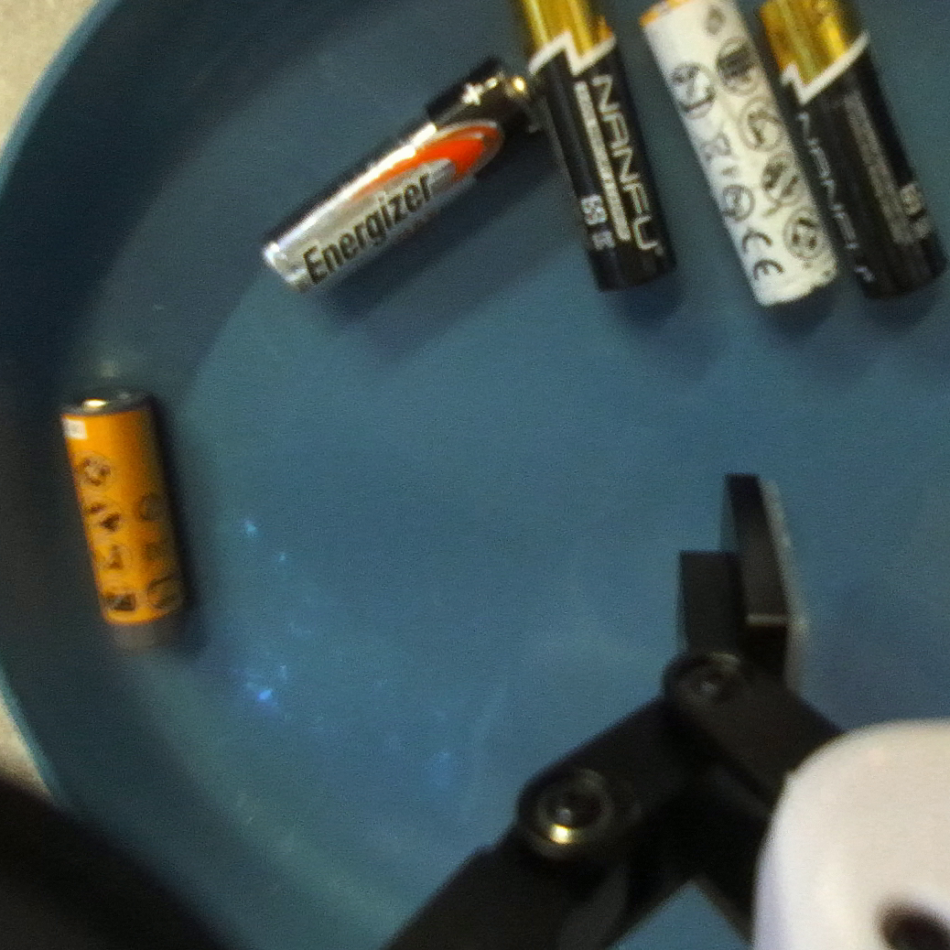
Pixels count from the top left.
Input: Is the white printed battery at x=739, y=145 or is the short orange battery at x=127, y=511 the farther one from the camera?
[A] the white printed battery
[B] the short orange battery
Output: B
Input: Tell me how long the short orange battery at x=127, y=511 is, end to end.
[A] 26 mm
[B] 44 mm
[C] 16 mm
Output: B
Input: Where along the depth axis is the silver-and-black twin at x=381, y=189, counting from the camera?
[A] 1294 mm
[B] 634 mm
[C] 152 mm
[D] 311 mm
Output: C
